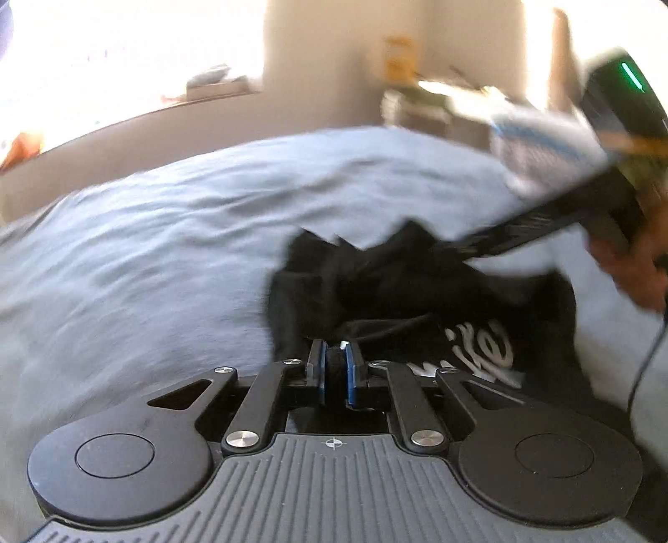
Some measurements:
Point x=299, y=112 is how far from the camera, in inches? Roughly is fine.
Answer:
56
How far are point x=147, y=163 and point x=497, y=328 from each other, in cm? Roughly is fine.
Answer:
148
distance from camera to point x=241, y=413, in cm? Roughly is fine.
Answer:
7
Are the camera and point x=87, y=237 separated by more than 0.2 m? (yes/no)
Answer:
Yes
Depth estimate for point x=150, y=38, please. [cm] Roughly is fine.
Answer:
104
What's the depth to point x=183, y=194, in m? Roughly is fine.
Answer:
0.48
